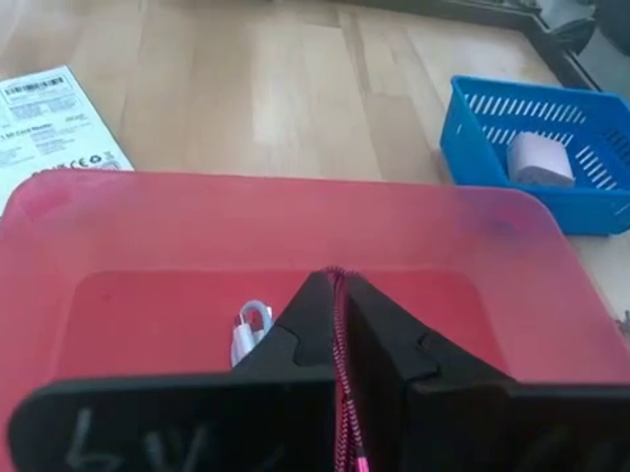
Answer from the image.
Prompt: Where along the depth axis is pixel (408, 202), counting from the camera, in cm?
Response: 22.3 cm.

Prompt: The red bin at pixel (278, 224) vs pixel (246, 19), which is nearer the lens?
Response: The red bin at pixel (278, 224).

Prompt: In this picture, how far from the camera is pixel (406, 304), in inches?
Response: I'd estimate 10.0 in.

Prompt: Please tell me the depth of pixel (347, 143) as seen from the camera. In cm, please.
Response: Depth: 33.2 cm.

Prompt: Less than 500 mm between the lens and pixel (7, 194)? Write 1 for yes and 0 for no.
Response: 1

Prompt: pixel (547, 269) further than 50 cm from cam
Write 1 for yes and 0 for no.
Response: 0

